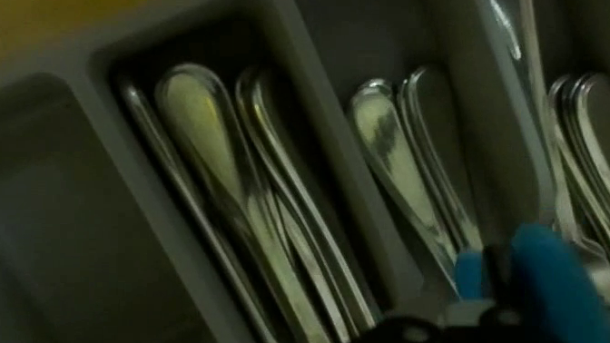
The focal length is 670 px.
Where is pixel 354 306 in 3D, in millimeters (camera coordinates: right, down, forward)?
(19, 52, 252)

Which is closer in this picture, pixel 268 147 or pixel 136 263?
pixel 268 147

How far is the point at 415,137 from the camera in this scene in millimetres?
257

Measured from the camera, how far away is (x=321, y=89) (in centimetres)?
21.5

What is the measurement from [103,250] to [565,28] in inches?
7.79

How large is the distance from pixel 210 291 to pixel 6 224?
0.260 feet

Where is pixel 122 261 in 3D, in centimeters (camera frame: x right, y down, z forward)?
(-6.6, 3.4, 25.4)

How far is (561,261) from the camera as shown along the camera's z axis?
0.441ft

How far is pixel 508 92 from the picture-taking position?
0.226 metres

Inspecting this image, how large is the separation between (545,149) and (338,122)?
8.0 centimetres

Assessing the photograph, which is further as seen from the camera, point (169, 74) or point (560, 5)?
point (560, 5)

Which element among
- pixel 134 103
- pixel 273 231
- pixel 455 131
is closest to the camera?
pixel 134 103

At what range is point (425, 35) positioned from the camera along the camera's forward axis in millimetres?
258

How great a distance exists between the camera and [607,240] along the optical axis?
267 mm

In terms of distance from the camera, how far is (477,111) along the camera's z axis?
250 mm

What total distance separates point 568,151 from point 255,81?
5.08 inches

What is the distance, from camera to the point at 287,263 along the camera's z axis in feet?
0.794

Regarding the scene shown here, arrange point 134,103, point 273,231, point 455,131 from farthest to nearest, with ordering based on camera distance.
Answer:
point 455,131 → point 273,231 → point 134,103

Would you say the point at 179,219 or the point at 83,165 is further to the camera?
the point at 83,165

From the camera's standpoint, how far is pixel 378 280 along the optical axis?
0.258 metres

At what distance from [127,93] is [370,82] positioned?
8.9 cm

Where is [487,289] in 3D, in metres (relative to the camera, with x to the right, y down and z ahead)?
(0.041, 0.027, 0.145)
